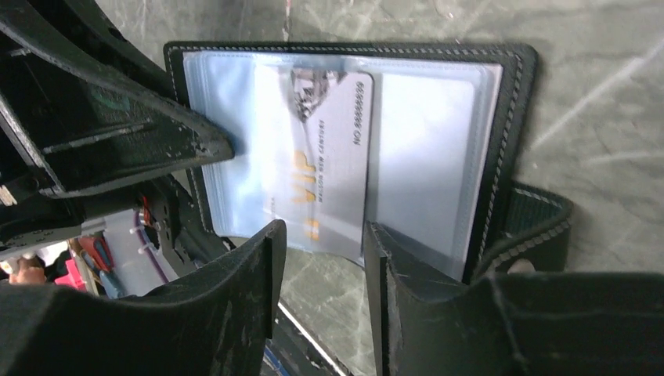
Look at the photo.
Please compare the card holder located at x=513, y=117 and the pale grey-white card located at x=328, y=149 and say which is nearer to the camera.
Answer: The card holder.
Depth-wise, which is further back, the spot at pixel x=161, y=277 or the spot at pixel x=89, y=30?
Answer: The spot at pixel x=161, y=277.
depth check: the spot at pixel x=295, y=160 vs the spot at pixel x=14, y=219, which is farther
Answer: The spot at pixel x=14, y=219.
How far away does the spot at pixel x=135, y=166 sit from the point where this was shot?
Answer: About 16.4cm.
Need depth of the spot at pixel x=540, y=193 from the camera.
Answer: About 10.5cm.
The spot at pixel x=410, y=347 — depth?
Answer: About 6.0cm.
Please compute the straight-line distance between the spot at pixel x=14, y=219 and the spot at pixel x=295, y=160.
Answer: About 29.6cm.
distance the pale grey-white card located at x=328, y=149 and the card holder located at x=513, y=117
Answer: About 7.3cm.
